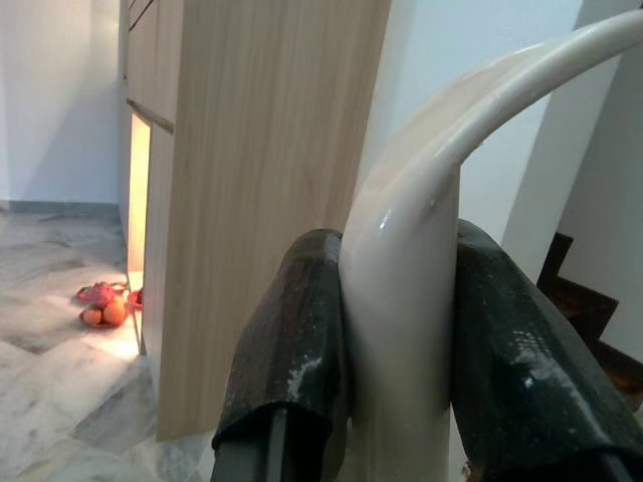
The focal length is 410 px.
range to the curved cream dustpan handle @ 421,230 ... 6.2 centimetres
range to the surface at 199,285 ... 89.6 centimetres
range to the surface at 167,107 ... 86.4 centimetres
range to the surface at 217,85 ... 77.7 centimetres
